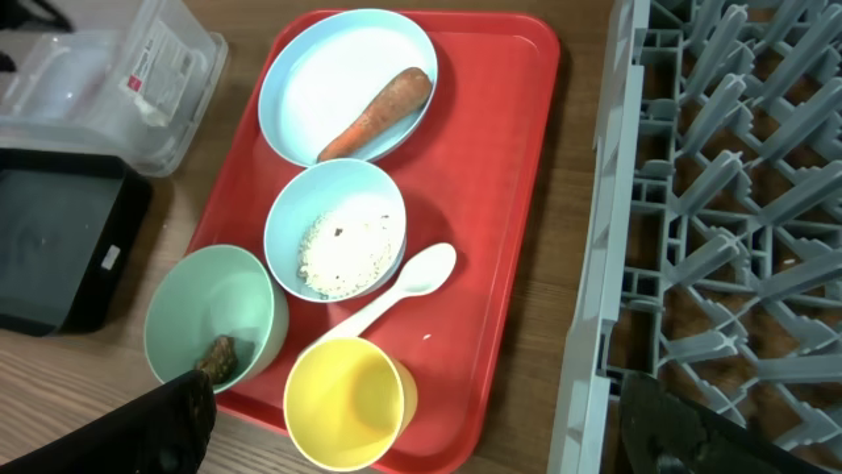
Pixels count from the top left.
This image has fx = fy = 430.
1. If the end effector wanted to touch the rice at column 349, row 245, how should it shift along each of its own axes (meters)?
left by 0.06 m, down by 0.09 m, forward by 0.25 m
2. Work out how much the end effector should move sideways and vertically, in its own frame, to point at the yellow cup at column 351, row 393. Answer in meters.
left by 0.05 m, down by 0.17 m
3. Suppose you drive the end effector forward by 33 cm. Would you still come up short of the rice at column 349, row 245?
no
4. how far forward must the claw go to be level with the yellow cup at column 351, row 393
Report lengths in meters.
0.17 m
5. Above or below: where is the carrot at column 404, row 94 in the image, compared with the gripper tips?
above
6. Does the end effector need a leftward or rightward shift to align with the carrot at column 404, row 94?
left
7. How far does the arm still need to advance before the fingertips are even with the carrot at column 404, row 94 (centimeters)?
33 cm
